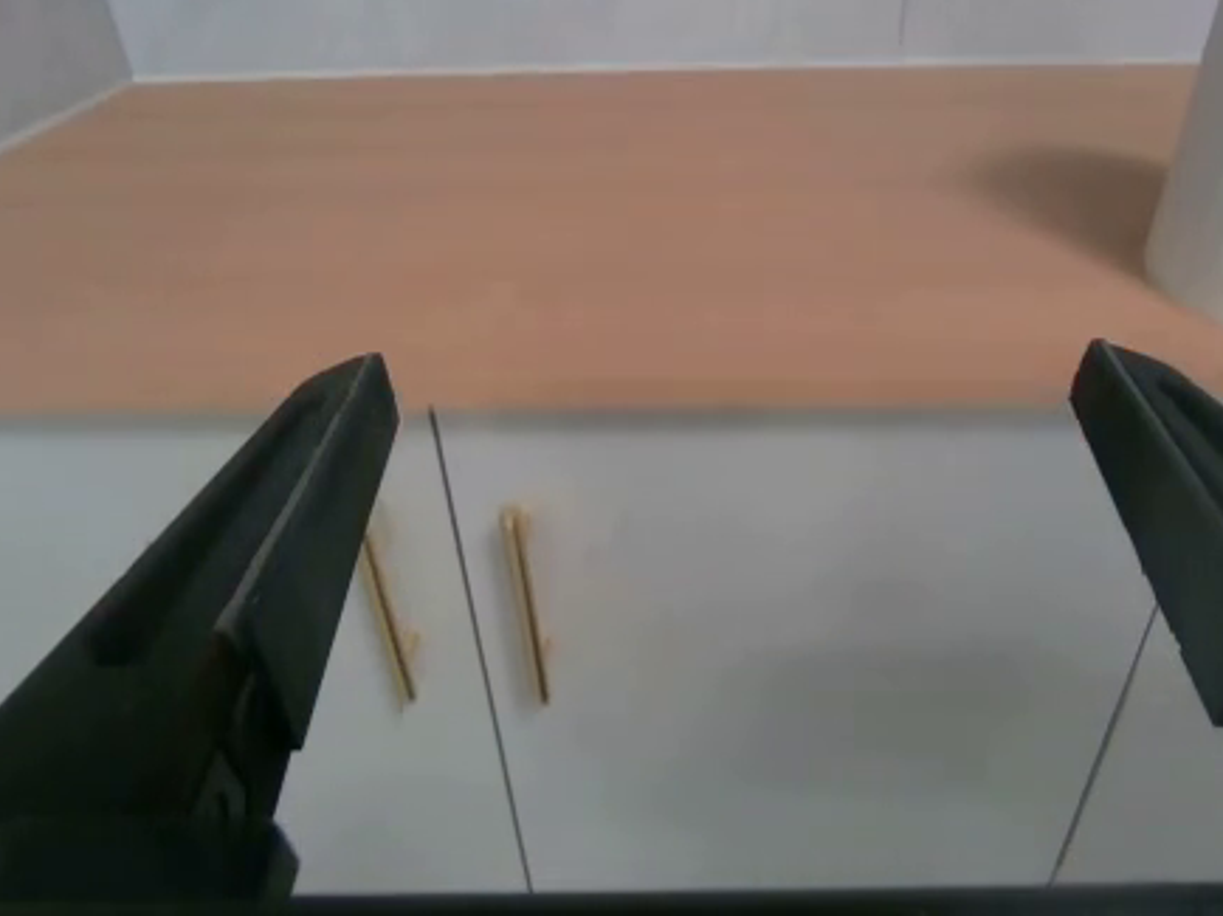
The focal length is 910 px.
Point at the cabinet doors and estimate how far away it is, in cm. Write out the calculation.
Pixel: (759, 607)
Edge pixels: (501, 652), (1132, 649)
Size in the image = sqrt((1132 - 501)^2 + (652 - 649)^2) = 631 px
Physical size: about 38.4 cm
Distance from the camera = focal length * physical size / size in the image = 910 * 38.4 / 631 = 55.4 cm
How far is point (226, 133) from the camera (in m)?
0.749
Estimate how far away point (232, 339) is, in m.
0.456
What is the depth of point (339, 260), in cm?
53.1
